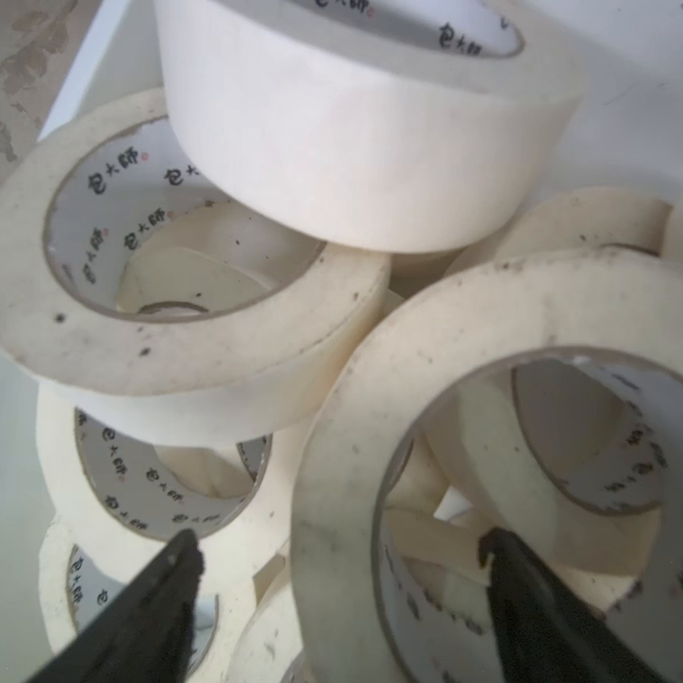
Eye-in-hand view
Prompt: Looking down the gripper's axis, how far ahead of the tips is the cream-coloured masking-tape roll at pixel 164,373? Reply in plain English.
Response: Close to 0.011 m.

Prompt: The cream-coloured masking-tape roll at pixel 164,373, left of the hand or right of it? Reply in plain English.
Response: My answer: left.

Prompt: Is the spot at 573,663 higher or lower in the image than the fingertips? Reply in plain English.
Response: The spot at 573,663 is lower in the image.

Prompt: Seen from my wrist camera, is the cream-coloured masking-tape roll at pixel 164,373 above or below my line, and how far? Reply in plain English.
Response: 0.043 m up in the tool frame.

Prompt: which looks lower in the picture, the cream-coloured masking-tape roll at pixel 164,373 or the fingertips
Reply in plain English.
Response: In the picture, the fingertips appear lower than the cream-coloured masking-tape roll at pixel 164,373.

